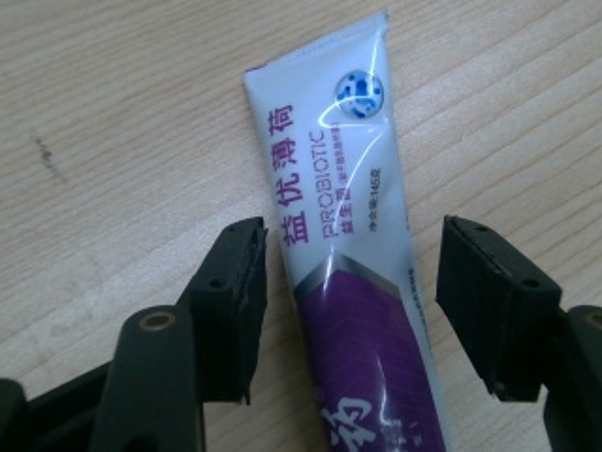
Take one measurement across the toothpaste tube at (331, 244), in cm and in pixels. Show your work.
Real size ≈ 3.5 cm
Endpoints: (284, 251), (409, 233)
Apparent size = √((409 − 284)² + (251 − 233)²) = 126 px
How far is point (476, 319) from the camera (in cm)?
8.1
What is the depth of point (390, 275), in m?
0.108
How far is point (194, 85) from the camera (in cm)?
12.7
